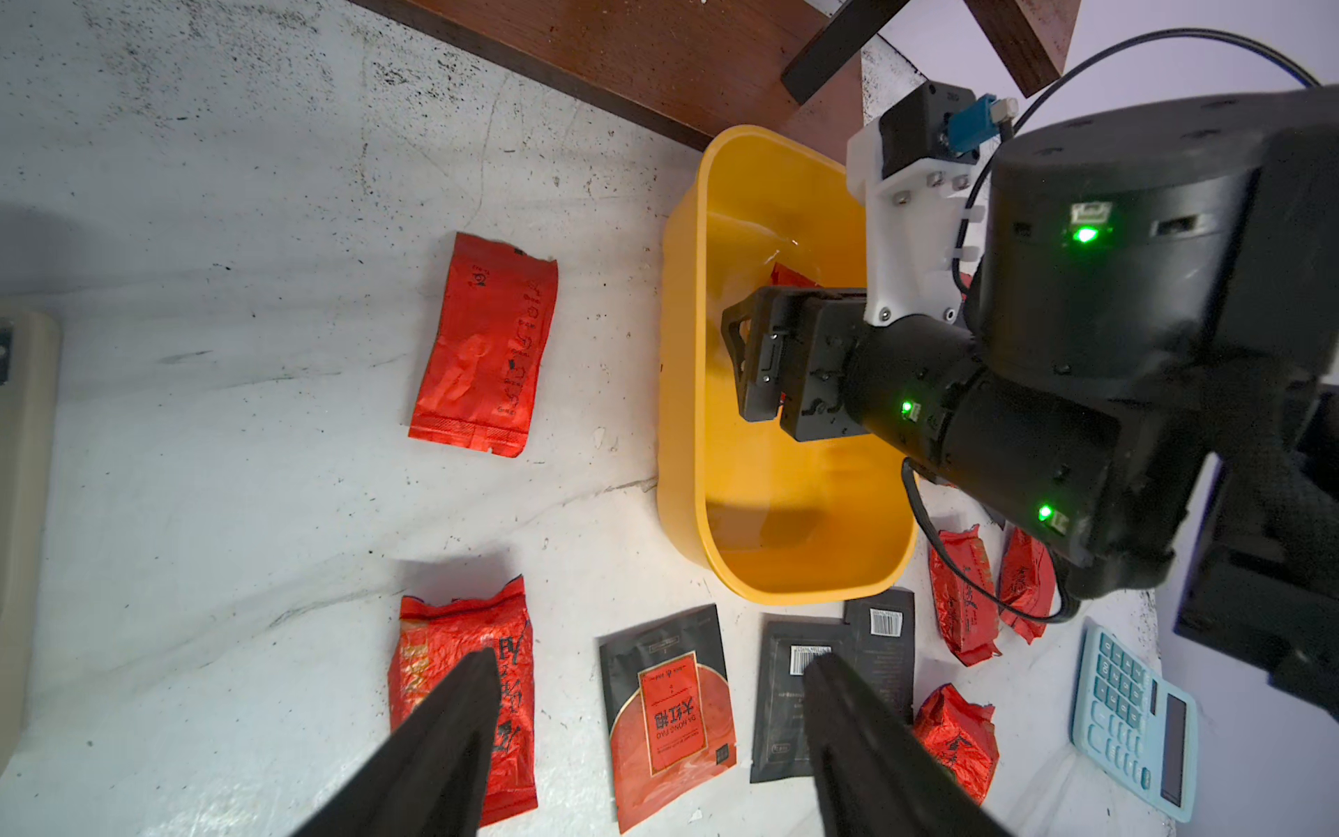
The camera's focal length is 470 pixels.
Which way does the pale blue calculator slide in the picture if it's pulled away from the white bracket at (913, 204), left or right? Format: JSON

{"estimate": "right"}

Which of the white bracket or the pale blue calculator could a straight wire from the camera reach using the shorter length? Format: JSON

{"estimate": "the white bracket"}

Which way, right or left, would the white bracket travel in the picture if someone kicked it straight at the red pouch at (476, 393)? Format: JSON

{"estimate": "left"}

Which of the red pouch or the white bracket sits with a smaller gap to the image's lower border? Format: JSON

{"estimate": "the red pouch"}

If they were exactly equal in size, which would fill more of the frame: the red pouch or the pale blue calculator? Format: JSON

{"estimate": "the red pouch"}

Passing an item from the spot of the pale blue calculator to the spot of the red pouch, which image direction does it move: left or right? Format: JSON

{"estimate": "left"}

